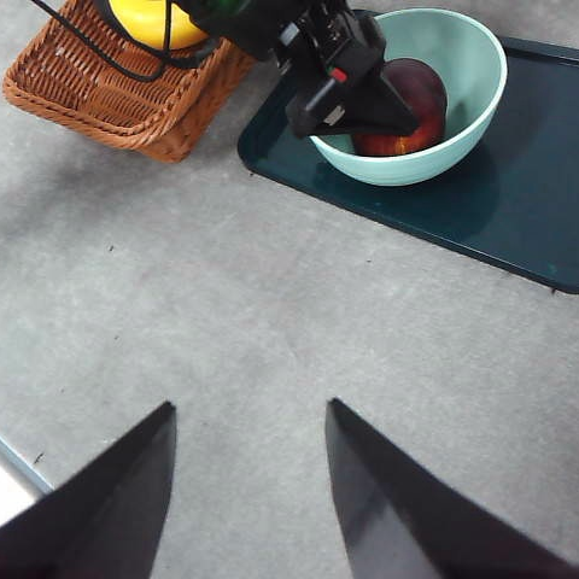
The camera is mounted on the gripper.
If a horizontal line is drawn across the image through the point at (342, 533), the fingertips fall above it.
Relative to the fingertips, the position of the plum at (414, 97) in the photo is higher.
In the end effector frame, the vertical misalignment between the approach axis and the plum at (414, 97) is 61 millimeters up.
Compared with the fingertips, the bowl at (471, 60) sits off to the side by 136 millimeters to the right.
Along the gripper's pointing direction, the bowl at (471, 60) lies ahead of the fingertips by 258 millimeters.
